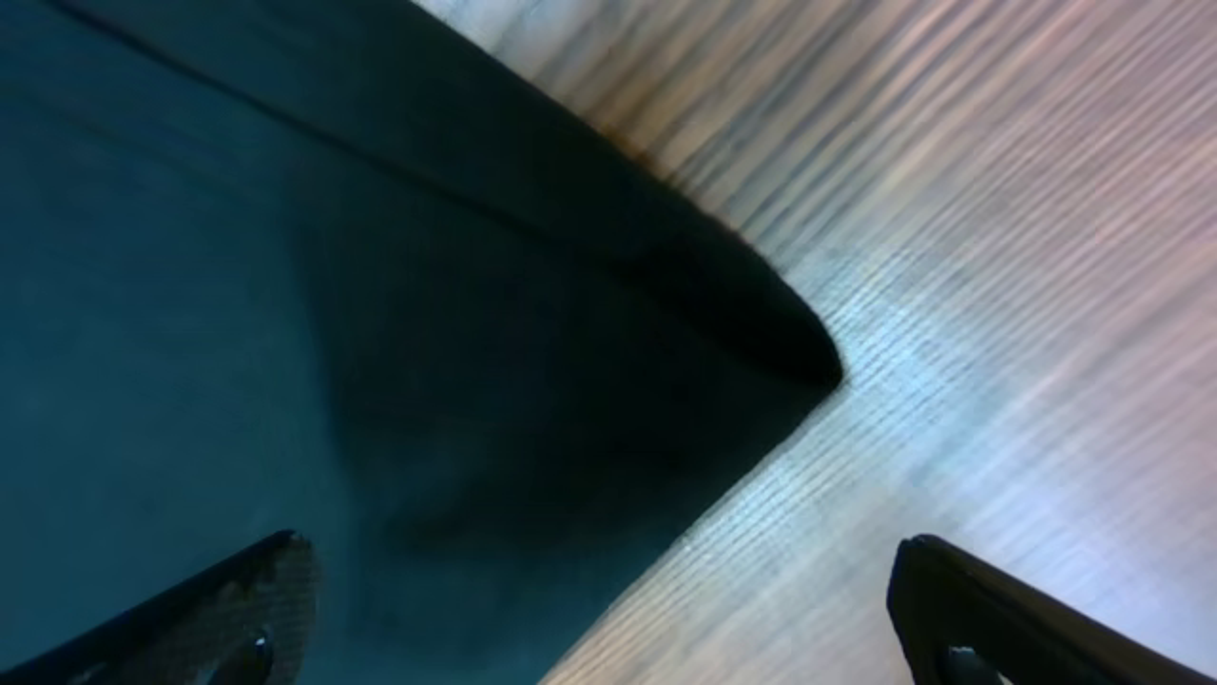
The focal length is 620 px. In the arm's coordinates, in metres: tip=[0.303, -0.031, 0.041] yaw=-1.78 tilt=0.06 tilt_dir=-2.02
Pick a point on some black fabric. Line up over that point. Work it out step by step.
Black fabric: at (318, 219)
Where the gripper would land: (591, 396)
Error right in the picture: about -0.054 m
Error up in the picture: about 0.041 m
Picture right, in the arm's axes = (cos(yaw), sin(yaw)) = (cos(-1.78), sin(-1.78)) = (-0.208, -0.978)
Picture up, in the arm's axes = (-sin(yaw), cos(yaw)) = (0.978, -0.208)
Move = error right * picture right + error up * picture up = -0.054 * (-0.208, -0.978) + 0.041 * (0.978, -0.208) = (0.051, 0.044) m
Target = tip + move = (0.303, -0.031) + (0.051, 0.044) = (0.354, 0.013) m
Distance to move = sqrt(0.051^2 + 0.044^2) = 0.067 m
Lined up before moving (within 0.02 m)? 0.067 >= 0.02, so no
